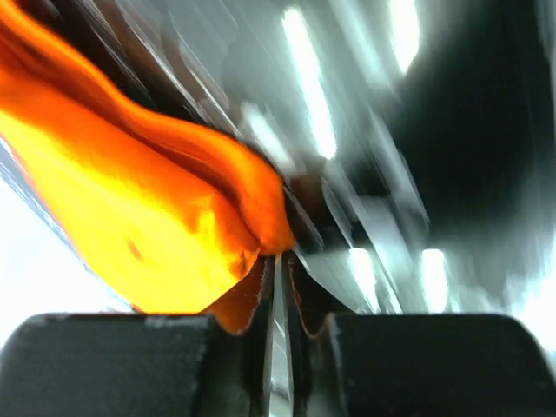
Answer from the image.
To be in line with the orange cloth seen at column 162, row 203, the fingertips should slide 4.8 cm to the left.
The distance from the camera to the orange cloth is 14.2 cm.
